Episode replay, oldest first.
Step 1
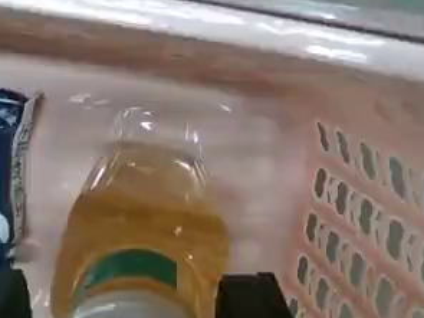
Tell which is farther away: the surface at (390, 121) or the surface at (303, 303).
the surface at (303, 303)
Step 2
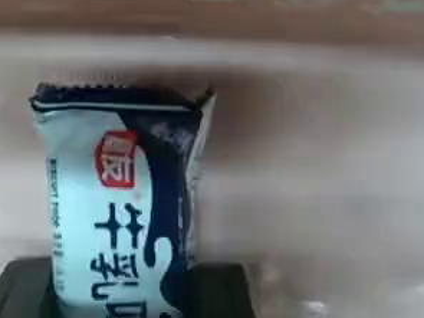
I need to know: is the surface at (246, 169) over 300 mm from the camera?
no
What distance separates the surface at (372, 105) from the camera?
approx. 159 mm
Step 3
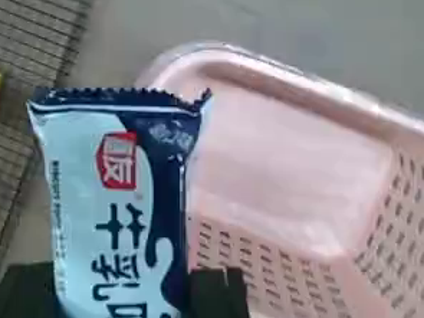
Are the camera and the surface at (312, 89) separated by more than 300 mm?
yes
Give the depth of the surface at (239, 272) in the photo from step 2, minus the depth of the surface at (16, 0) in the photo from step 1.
33 mm
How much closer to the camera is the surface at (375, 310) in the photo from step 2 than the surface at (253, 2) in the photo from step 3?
397 mm
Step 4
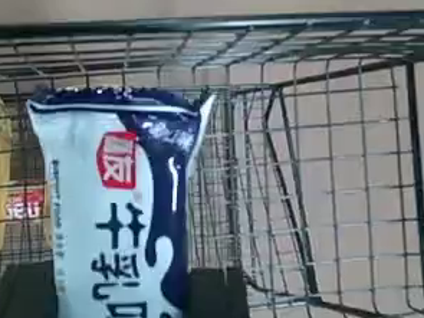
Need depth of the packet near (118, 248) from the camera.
approx. 123 mm
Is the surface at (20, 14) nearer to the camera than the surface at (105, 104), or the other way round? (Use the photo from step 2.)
the surface at (105, 104)
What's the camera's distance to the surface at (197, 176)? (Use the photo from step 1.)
approx. 284 mm
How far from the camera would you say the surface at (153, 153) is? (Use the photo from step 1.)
approx. 279 mm
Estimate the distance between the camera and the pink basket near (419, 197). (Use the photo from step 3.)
approx. 537 mm
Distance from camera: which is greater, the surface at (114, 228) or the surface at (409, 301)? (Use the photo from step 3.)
the surface at (409, 301)
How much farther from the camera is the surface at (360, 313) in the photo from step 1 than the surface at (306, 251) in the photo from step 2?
53 mm
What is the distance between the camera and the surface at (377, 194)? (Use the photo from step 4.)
approx. 600 mm
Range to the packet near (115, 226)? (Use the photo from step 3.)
approx. 121 mm
